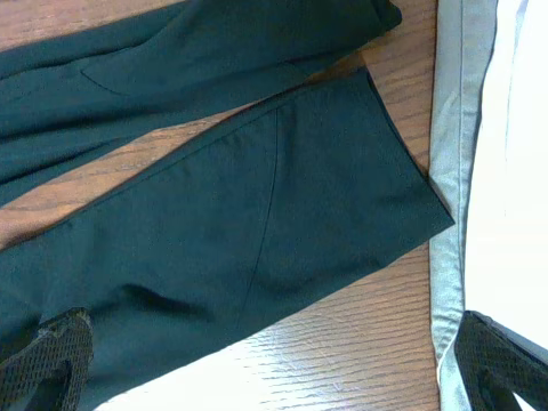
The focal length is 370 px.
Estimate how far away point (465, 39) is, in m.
0.236
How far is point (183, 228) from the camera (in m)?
0.256
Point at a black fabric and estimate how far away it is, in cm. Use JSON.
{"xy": [290, 201], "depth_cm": 25.1}
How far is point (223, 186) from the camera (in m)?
0.253
